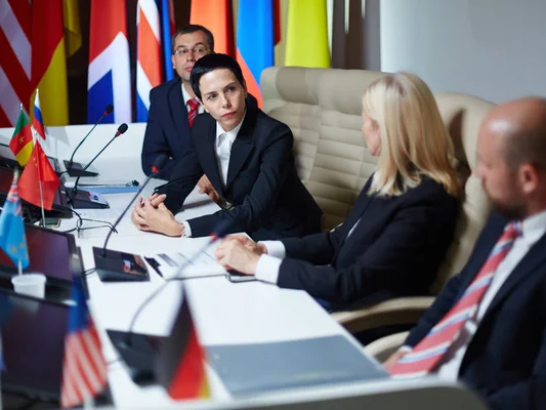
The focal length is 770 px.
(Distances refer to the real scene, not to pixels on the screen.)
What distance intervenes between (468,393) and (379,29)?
11.2 feet

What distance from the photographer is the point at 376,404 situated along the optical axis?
1104 mm

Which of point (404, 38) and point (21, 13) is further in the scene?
point (21, 13)

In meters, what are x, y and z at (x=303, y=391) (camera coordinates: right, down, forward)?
(0.04, 0.27, 1.10)

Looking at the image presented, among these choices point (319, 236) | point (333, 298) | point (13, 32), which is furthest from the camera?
point (13, 32)

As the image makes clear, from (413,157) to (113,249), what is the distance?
99 centimetres

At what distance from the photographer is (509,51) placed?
279 centimetres

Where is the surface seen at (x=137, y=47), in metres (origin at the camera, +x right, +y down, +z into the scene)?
(-0.84, -0.98, 4.79)

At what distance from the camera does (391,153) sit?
2.11 meters

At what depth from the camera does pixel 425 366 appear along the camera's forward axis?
1609 mm

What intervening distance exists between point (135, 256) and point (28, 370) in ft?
2.85

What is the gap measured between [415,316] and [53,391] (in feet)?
3.55

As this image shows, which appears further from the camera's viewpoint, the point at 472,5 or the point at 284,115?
the point at 284,115

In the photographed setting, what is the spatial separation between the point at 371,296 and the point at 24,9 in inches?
134

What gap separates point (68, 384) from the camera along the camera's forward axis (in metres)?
1.23

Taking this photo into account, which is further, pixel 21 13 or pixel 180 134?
pixel 21 13

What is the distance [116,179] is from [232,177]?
2.68 ft

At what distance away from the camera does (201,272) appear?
85.3 inches

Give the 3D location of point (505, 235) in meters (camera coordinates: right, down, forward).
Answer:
(0.49, 0.06, 1.64)

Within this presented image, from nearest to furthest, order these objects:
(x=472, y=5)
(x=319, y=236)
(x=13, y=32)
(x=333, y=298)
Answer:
1. (x=333, y=298)
2. (x=319, y=236)
3. (x=472, y=5)
4. (x=13, y=32)

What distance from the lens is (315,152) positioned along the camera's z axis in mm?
3785

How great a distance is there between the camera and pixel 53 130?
4.11 m

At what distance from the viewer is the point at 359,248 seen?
87.8 inches
